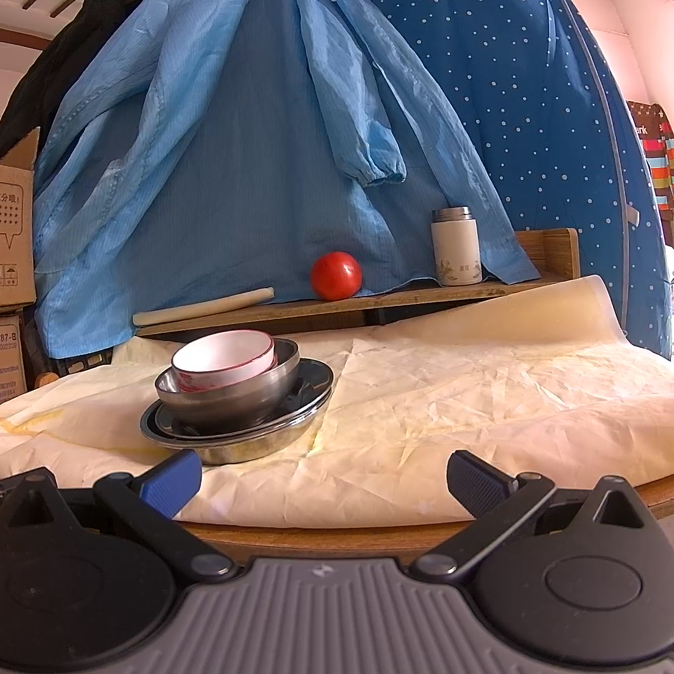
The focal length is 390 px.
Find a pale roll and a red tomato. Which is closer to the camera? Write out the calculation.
Pale roll: at (206, 307), depth ≈ 57.4 cm
Red tomato: at (336, 276), depth ≈ 51.4 cm
Depths: 51.4 < 57.4
Closer to the camera: red tomato
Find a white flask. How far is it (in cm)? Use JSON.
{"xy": [457, 247], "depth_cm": 49.3}
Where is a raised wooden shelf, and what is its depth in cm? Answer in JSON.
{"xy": [371, 301], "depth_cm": 50.7}
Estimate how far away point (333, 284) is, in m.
0.52
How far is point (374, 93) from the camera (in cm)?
46.2
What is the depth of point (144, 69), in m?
0.39
